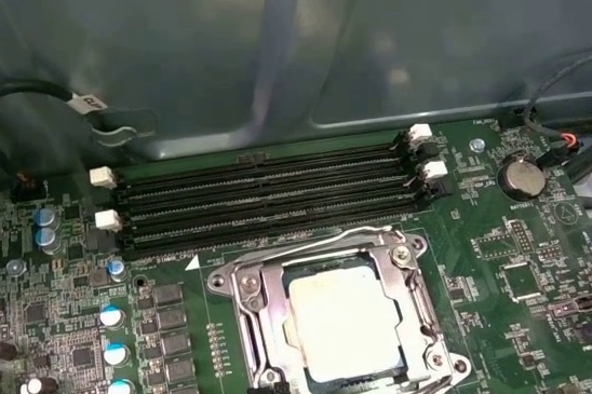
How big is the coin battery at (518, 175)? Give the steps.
Physical span ≈ 2.4 cm
Edge pixels: (507, 156), (532, 198)
Span in pixels = √((532 − 507)² + (198 − 156)²) = 49 px
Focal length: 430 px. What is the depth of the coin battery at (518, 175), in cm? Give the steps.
Depth = focal length × physical span ÷ span in pixels = 430 × 2.4 ÷ 49 = 21.1 cm
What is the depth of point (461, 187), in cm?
21.3
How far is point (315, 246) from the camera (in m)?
0.19
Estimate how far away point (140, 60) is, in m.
0.15
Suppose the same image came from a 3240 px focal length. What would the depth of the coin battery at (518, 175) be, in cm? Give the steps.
Depth = focal length × physical span ÷ span in pixels = 3240 × 2.4 ÷ 49 = 158.7 cm
